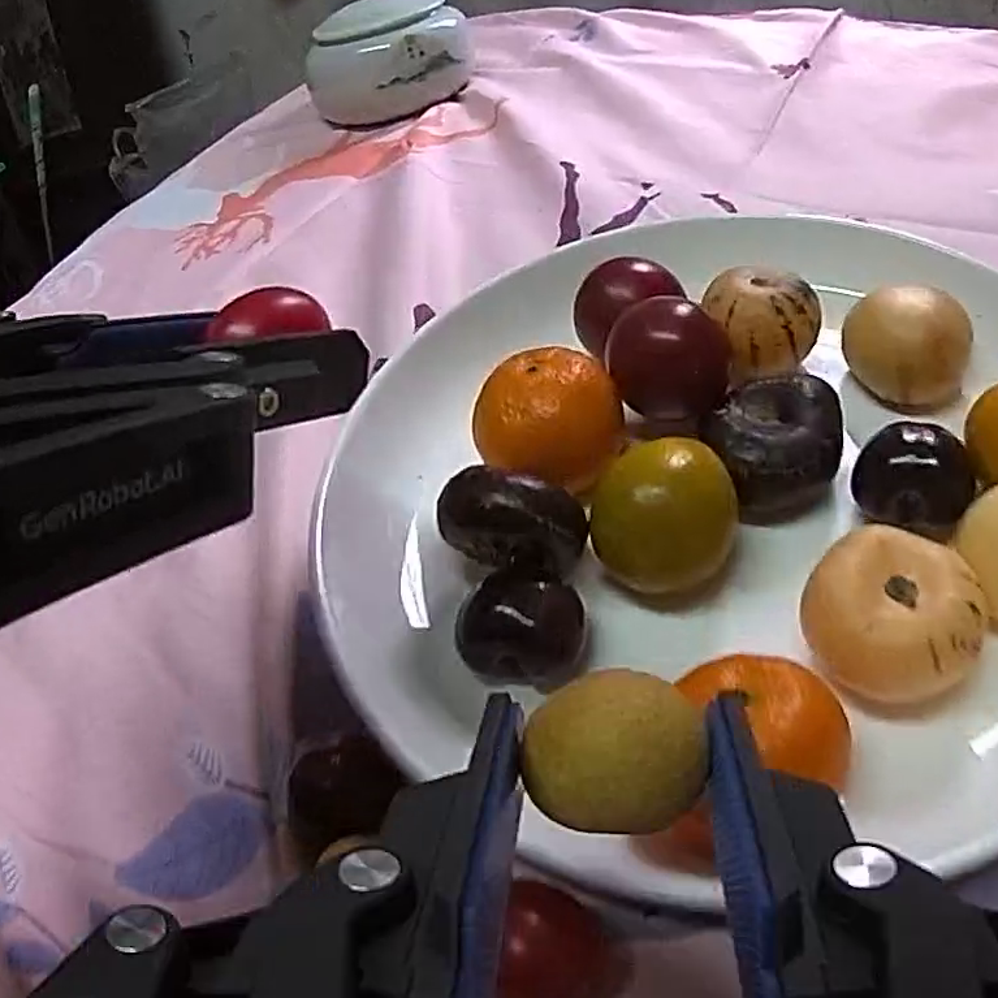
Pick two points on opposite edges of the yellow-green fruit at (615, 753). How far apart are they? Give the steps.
Physical size ~ 2.5 cm
Endpoints: (615, 669), (615, 834)
Apparent size = 834 - 669 = 165 px
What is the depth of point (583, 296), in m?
0.271
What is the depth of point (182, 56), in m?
1.316
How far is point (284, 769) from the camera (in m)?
0.199
